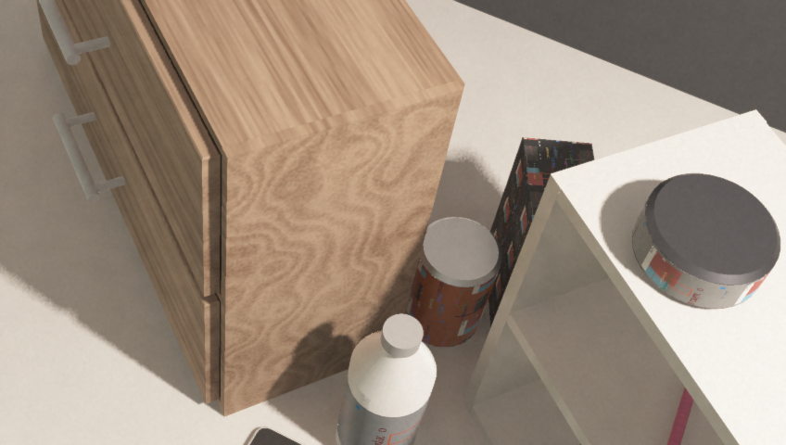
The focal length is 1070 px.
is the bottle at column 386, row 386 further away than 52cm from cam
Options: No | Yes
Yes
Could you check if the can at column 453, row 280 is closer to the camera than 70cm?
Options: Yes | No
No
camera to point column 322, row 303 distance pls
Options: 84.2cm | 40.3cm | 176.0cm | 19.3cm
84.2cm
